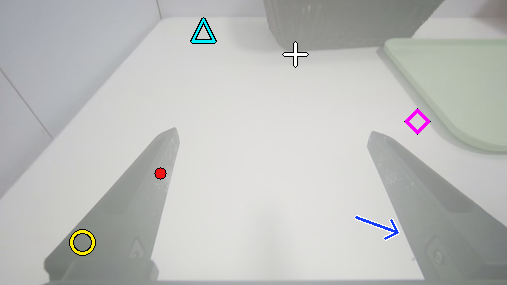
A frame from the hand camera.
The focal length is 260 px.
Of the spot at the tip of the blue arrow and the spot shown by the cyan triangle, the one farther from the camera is the spot shown by the cyan triangle.
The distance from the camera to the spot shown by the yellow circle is 64 mm.
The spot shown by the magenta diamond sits 284 mm from the camera.
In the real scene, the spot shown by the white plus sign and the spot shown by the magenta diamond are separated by 213 mm, point to point.
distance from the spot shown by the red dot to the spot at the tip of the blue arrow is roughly 180 mm
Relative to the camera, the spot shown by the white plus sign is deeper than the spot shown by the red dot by 322 mm.
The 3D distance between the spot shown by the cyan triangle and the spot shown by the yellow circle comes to 512 mm.
